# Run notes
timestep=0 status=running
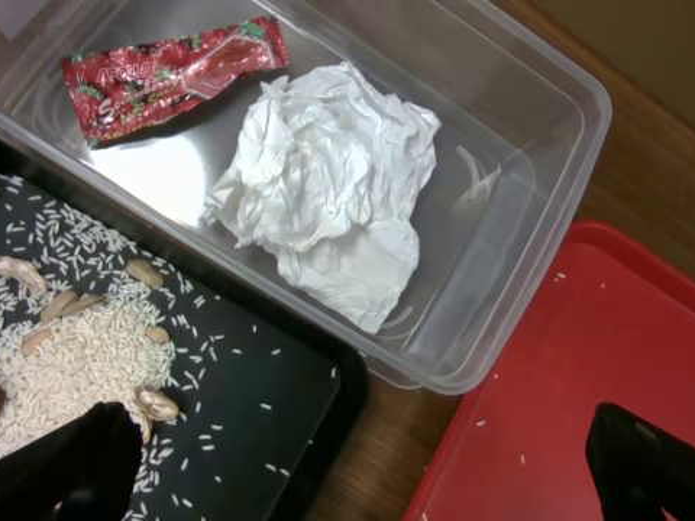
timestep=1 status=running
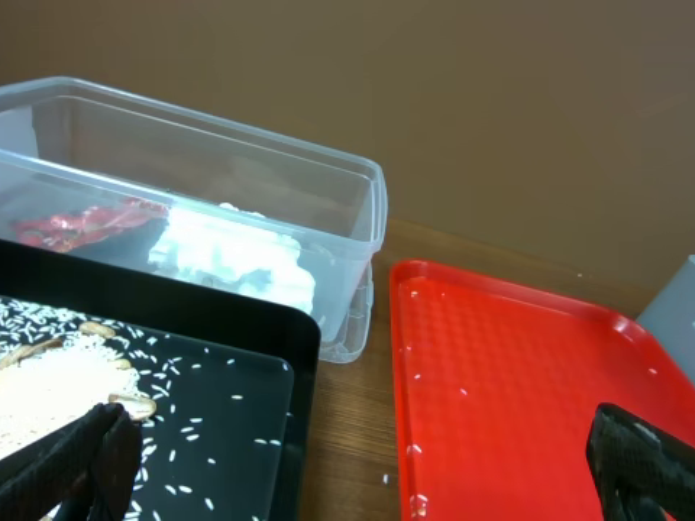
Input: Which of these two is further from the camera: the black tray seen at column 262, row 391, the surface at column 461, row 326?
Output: the surface at column 461, row 326
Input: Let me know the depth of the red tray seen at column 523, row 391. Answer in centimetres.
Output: about 38.2 cm
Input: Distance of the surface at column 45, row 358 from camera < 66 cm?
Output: yes
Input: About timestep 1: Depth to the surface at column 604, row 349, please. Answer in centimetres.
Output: about 47.0 cm
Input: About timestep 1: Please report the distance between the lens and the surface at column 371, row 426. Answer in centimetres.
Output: about 31.8 cm
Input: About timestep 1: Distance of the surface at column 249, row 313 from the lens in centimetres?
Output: about 33.5 cm
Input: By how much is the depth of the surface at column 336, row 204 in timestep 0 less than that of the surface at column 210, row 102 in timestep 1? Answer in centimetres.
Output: 28.9 cm
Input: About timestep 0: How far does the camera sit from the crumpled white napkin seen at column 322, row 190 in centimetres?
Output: about 28.4 cm
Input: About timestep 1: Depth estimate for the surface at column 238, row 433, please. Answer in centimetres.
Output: about 28.5 cm
